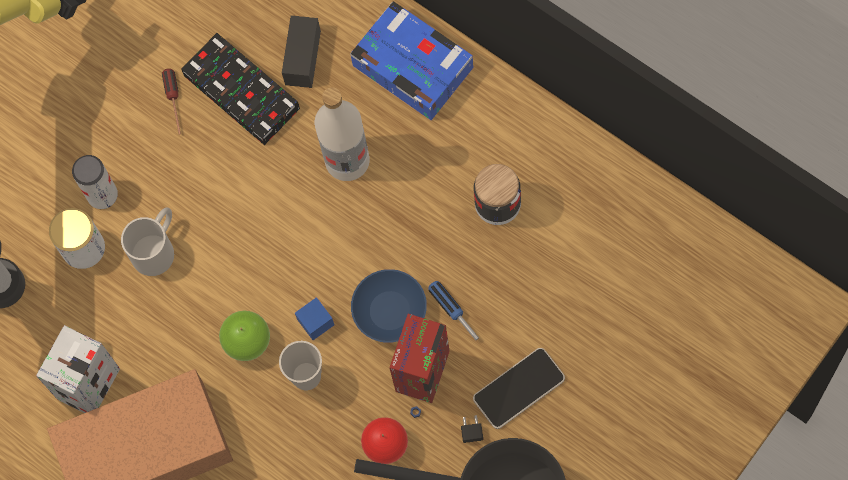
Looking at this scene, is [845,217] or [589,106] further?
[589,106]

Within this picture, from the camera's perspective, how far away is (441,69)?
3754mm

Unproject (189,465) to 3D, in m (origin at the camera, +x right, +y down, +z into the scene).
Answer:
(-0.373, 0.359, 3.547)

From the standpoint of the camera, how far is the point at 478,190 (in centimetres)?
363.8

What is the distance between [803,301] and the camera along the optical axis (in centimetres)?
366.5

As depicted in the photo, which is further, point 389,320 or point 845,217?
point 389,320

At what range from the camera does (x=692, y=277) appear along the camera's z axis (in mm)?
3686

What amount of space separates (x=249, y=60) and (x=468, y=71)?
37.4 cm

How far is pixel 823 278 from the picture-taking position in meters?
3.675

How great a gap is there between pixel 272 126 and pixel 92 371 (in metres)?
0.530

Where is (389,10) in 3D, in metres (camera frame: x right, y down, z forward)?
(-0.059, -0.391, 3.791)

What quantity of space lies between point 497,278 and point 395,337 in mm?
199

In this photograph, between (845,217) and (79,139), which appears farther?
(79,139)

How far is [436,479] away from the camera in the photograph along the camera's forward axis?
3.503 m

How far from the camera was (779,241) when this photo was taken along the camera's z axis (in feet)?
12.130

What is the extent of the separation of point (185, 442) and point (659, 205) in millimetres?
880

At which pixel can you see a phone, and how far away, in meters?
(518, 388), 3.636 meters

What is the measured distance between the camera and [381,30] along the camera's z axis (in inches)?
148.85
